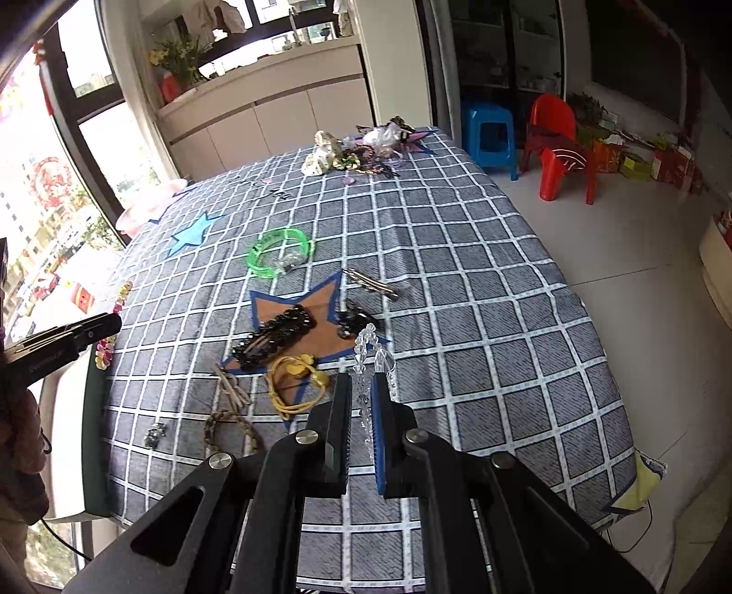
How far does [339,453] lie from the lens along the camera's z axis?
6.9 centimetres

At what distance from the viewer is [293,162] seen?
1.735 feet

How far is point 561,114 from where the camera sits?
0.951m

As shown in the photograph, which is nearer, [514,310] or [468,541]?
[468,541]

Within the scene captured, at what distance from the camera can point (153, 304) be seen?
0.327 m

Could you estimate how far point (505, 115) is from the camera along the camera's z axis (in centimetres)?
106.3

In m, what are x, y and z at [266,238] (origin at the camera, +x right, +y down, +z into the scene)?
(-0.119, -0.096, 0.343)

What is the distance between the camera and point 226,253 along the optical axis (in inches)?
13.98

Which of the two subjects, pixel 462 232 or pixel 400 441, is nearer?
pixel 400 441

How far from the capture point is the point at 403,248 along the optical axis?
29.2 cm

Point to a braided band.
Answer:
(234, 430)

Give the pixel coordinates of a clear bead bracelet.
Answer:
(368, 347)

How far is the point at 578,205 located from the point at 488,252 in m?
1.461

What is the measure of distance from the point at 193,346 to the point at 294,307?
0.124 metres

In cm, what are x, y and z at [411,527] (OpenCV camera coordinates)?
(3.4, 13.8, 13.9)

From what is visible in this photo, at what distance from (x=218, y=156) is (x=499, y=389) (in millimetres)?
1655

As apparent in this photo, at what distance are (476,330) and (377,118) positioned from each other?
132.4 centimetres

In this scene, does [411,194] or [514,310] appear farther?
[411,194]

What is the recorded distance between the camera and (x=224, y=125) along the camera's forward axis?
1.111 m
